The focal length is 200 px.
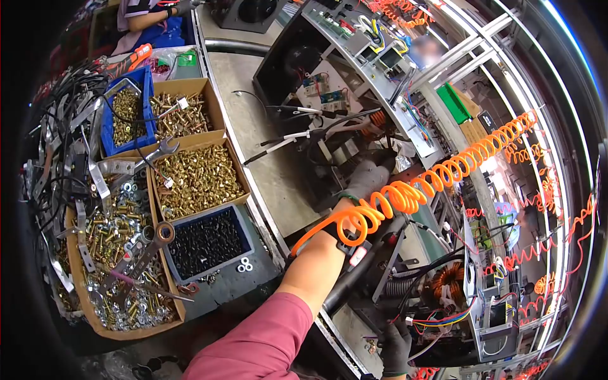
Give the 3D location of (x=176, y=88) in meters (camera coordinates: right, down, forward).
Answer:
(-0.317, -0.232, 0.313)

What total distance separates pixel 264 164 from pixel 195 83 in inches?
10.82

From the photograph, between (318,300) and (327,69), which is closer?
(318,300)

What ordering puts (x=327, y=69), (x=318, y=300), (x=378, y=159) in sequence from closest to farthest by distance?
(x=318, y=300)
(x=378, y=159)
(x=327, y=69)

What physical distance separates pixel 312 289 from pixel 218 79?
619 mm

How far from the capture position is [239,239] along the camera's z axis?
1.004 ft

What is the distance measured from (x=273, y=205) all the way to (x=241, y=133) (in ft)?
0.692

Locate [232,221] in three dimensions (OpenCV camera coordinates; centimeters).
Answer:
(-14.1, 5.4, 30.9)

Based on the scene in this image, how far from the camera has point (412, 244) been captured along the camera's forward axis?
0.773 metres

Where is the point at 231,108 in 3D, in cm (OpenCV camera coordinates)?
(-23.2, -22.7, 47.1)

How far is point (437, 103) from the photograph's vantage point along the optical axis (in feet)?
2.022

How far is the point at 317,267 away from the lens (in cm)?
28.0

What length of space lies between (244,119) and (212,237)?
1.121 feet

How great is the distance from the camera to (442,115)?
2.028 feet

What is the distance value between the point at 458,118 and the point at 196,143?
2.882 feet

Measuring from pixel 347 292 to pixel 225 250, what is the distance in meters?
0.335

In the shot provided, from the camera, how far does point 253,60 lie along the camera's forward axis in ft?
1.999

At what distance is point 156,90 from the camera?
0.280m

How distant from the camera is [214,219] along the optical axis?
0.963 feet

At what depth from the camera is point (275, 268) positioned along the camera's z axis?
346mm

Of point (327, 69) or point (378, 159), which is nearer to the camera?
point (378, 159)

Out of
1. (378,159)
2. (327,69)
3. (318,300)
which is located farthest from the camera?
(327,69)
